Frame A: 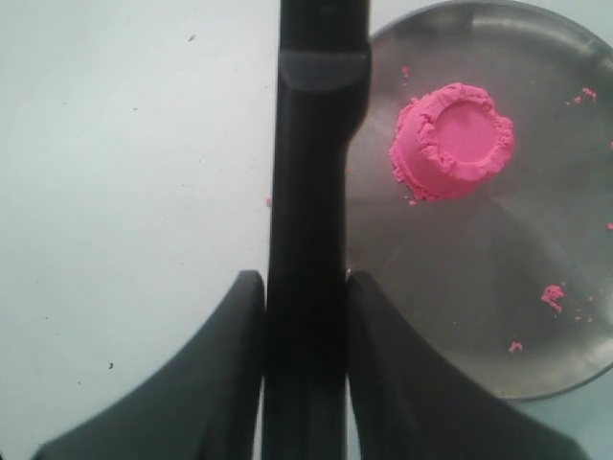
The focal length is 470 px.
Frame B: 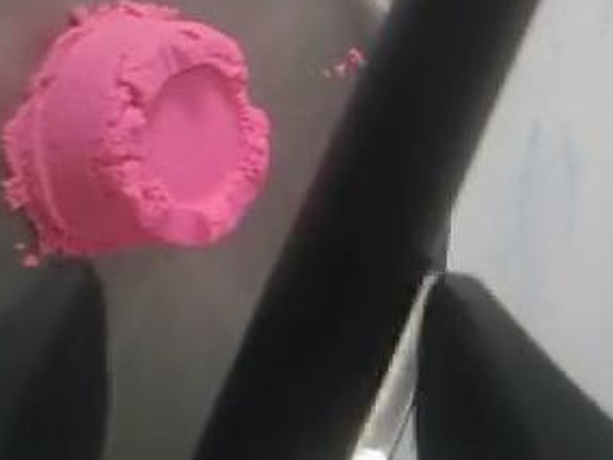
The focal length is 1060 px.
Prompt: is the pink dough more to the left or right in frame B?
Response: left

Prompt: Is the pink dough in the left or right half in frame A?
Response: right

